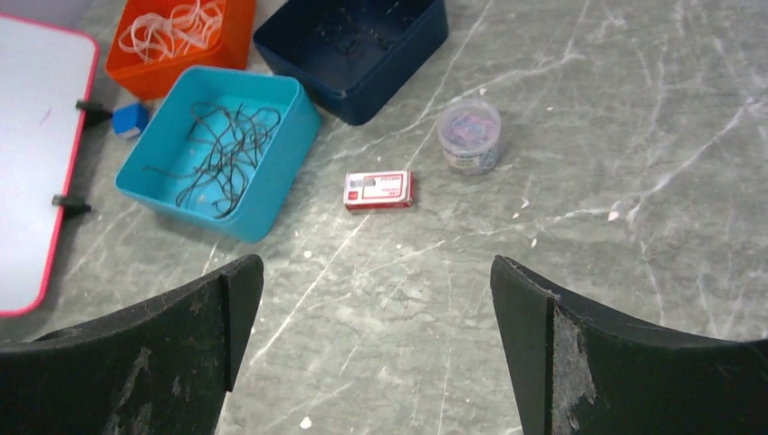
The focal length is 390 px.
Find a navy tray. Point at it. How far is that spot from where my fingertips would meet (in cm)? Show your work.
Where the fingertips would meet: at (375, 265), depth ≈ 14.9 cm
Navy tray: at (353, 45), depth ≈ 52.3 cm
Forward = object depth − fingertip depth = 52.3 − 14.9 = 37.4 cm
Right of the fingertips ≈ -4.4 cm
Down from the fingertips ≈ -24.5 cm
Total distance = √(forward² + right² + down²) = √(37.4² + (-4.4)² + (-24.5)²) = 44.9 cm
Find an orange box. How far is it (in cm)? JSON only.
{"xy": [148, 79], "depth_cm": 54.1}
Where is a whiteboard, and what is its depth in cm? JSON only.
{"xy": [49, 54], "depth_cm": 55.7}
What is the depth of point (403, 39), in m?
0.432
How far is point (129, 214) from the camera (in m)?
0.499
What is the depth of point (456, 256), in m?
0.377
